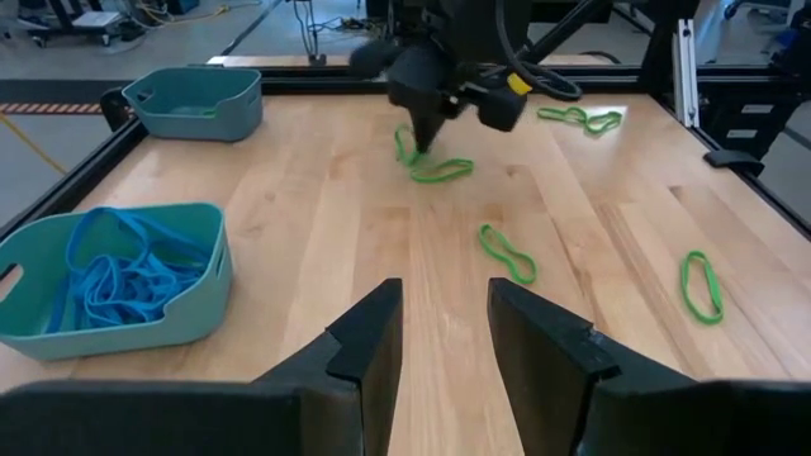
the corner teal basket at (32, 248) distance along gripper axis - 18.5 cm.
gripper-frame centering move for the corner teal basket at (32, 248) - Left 29.4 cm / down 6.1 cm.
